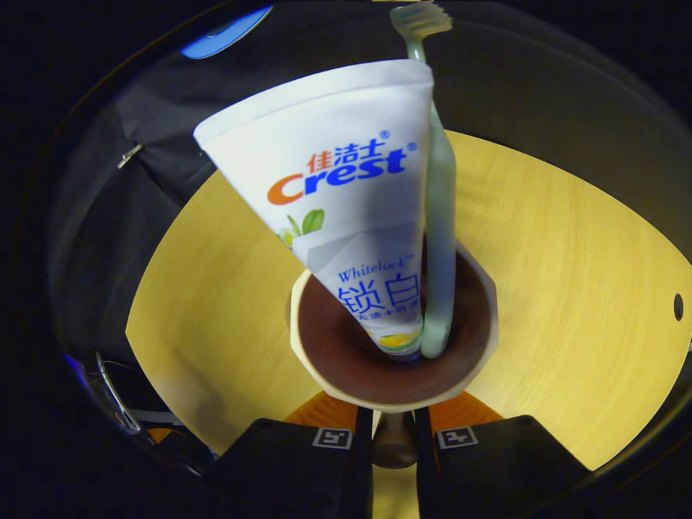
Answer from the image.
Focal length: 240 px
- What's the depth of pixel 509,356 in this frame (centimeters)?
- 17cm.
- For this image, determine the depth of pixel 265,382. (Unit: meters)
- 0.24m.
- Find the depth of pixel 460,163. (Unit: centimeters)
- 28cm.
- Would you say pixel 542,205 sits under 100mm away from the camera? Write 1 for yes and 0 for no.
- 0
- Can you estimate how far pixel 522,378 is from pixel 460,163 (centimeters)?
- 33cm.
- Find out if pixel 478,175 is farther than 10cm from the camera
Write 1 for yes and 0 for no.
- 1
